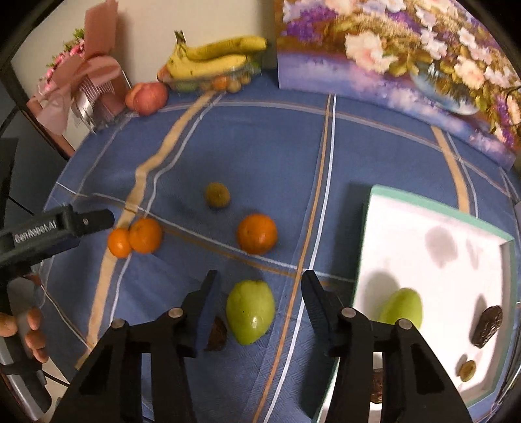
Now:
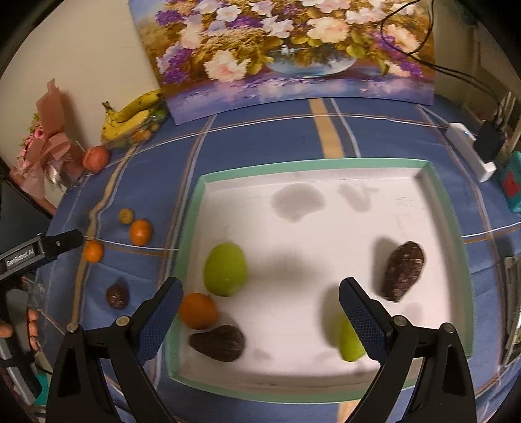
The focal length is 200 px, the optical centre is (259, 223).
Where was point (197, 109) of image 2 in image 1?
[315, 80]
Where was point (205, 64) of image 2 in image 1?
[347, 37]
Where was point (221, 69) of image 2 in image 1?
[363, 52]
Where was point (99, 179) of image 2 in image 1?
[148, 125]
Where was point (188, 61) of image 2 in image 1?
[327, 24]
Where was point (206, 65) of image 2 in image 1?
[348, 39]
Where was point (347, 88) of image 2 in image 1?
[463, 131]
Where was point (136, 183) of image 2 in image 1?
[227, 147]
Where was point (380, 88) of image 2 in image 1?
[483, 143]
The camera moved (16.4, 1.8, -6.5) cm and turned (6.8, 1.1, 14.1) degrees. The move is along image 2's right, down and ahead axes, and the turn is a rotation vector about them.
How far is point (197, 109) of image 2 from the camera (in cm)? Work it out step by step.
Match in image 1: (315, 80)
Lens distortion: too large to triangulate
Estimated depth ≈ 36.0 cm
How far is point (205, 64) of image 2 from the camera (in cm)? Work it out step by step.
Match in image 1: (347, 37)
Lens distortion: too large to triangulate
Estimated depth ≈ 28.3 cm
